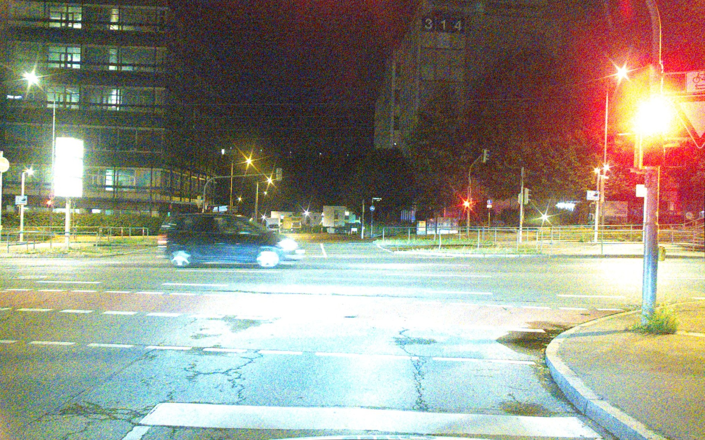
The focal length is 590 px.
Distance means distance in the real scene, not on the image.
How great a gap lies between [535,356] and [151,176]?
56.5 meters

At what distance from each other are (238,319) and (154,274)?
7922 mm

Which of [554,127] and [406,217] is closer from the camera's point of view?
[554,127]

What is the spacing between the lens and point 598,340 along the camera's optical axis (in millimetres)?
7896

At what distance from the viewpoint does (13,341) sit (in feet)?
23.6

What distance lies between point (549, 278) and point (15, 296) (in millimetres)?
12907

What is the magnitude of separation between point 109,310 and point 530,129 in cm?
5308

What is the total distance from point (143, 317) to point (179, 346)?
220cm

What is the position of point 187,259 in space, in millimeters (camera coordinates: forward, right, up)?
(18118, -5236, -1258)

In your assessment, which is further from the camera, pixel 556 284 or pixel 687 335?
pixel 556 284

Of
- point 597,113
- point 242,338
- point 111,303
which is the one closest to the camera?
point 242,338

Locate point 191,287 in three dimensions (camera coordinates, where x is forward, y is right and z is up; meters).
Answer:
(12.94, -3.64, -1.49)

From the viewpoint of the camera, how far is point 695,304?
11.4m

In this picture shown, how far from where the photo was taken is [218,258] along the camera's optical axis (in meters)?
18.1

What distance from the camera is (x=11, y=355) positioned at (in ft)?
21.2

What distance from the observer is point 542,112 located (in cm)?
5235

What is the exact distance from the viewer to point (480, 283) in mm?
15329

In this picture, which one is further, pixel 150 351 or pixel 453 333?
pixel 453 333

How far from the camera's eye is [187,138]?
67.3 meters

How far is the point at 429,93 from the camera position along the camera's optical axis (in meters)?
63.4

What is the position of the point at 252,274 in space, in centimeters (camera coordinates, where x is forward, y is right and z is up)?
(1648, -293, -153)

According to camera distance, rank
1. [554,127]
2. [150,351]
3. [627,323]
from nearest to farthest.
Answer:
1. [150,351]
2. [627,323]
3. [554,127]

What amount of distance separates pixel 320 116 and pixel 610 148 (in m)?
30.6
